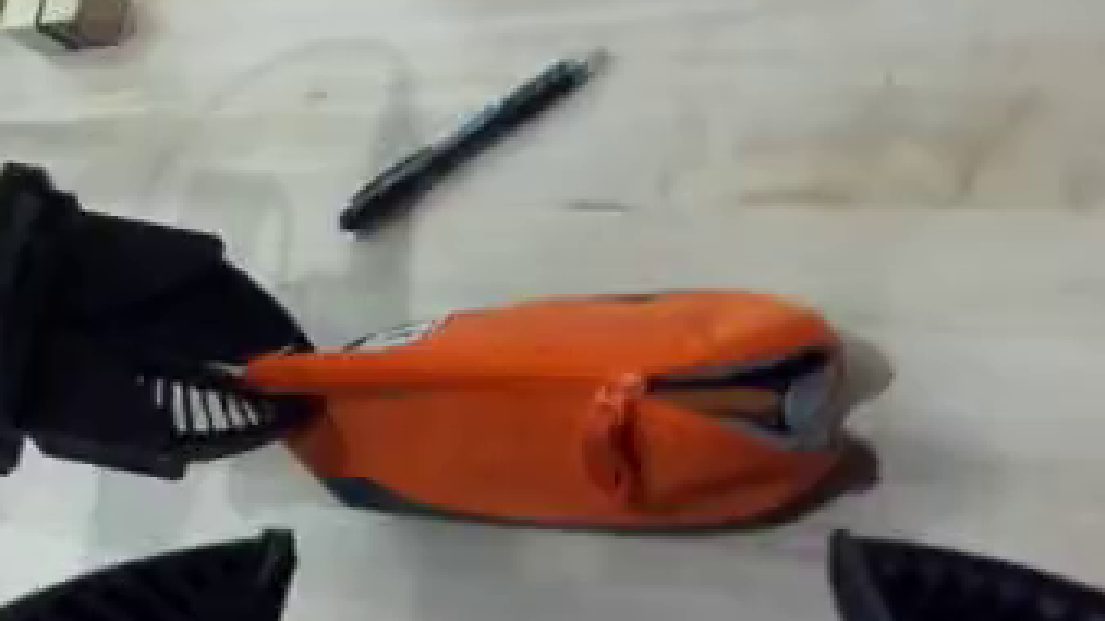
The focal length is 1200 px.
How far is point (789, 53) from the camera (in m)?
0.47
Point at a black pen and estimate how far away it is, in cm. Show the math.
Position in the image: (410, 181)
Edge pixels: (342, 227), (585, 57)
Size in the image = √((585 − 342)² + (227 − 57)²) = 297 px
Real size ≈ 13.4 cm
Depth = focal length × real size / size in the image = 1200 × 13.4 / 297 = 54.1 cm
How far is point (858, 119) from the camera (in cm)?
45.2
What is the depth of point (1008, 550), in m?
0.40
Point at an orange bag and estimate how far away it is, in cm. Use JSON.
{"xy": [619, 413], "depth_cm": 37.2}
